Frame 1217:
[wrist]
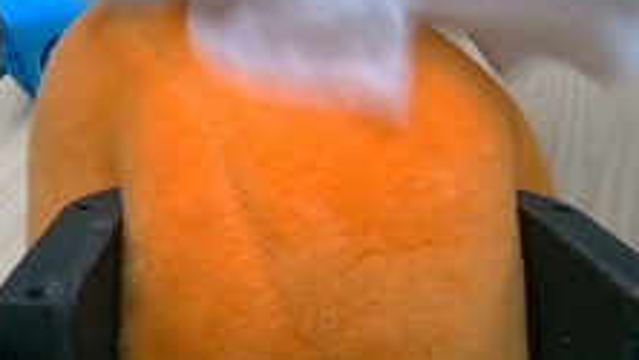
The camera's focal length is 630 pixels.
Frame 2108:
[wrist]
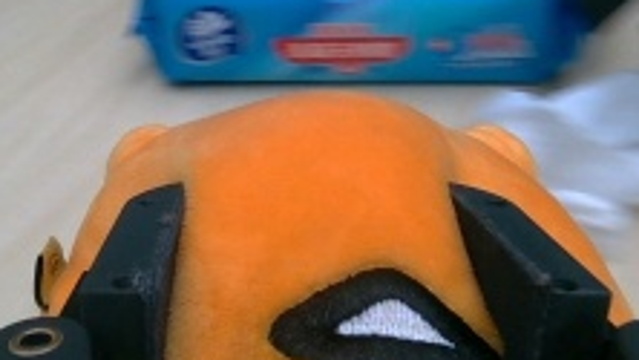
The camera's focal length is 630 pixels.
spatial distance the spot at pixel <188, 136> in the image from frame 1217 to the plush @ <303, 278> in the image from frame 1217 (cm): 2.5
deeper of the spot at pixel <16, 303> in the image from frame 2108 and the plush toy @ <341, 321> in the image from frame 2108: spot at pixel <16, 303> in the image from frame 2108
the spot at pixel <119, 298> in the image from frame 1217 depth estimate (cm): 8.1
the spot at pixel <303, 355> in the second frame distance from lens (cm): 7.9
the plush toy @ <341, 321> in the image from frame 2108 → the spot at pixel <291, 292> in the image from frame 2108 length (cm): 0.7
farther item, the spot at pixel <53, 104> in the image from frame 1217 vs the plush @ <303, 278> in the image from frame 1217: spot at pixel <53, 104> in the image from frame 1217
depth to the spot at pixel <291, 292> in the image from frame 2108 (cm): 8.3
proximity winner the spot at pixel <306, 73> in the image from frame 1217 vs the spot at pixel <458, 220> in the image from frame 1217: spot at pixel <458, 220> in the image from frame 1217
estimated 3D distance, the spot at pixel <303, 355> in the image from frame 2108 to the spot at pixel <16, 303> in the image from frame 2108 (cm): 18.5
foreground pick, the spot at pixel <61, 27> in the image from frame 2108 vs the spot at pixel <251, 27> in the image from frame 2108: spot at pixel <251, 27> in the image from frame 2108
